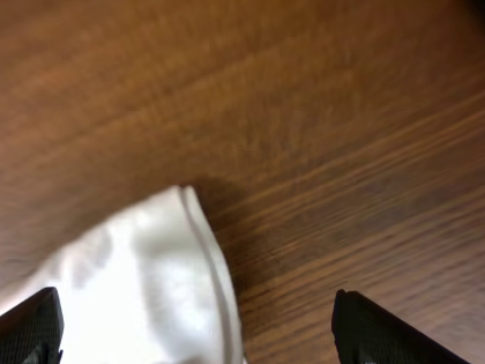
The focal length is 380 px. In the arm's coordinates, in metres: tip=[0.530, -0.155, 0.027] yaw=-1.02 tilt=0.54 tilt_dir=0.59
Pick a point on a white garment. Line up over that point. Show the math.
White garment: pixel (137, 276)
Going straight down, the gripper lands at: (207, 285)
Error right in the picture ≈ -0.023 m
Error up in the picture ≈ 0.002 m
Picture right, in the arm's axes = (cos(yaw), sin(yaw)) = (cos(-1.02), sin(-1.02)) = (0.523, -0.852)
Picture up, in the arm's axes = (-sin(yaw), cos(yaw)) = (0.852, 0.523)
Move = error right × picture right + error up × picture up = -0.023 × (0.523, -0.852) + 0.002 × (0.852, 0.523) = (-0.010, 0.021) m
Goal = tip + move = (0.530, -0.155) + (-0.010, 0.021) = (0.520, -0.134) m
Length of the move = √((-0.010)² + 0.021²) = 0.023 m
Lined up to begin with (within 0.02 m)? 0.023 ≥ 0.02, so no
